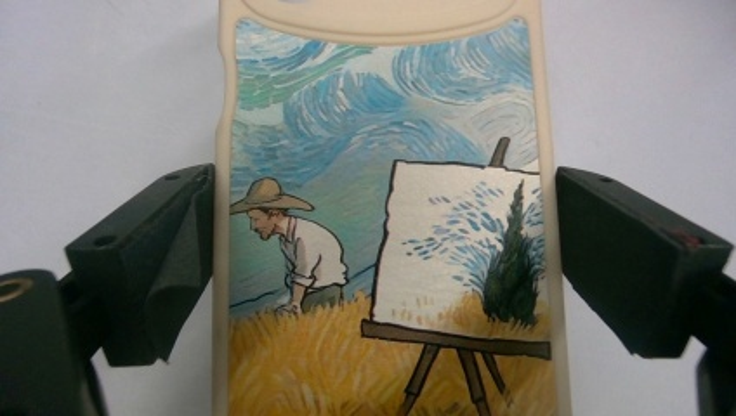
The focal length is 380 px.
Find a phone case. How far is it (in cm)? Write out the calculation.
Position in the image: (389, 278)
Edge pixels: (216, 208), (554, 208)
Apparent size = 554 - 216 = 338 px
Physical size ~ 7.5 cm
Distance from the camera = focal length * physical size / apparent size = 380 * 7.5 / 338 = 8.4 cm
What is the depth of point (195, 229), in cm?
7.7
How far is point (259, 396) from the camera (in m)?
0.074
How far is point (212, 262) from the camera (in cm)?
8.2
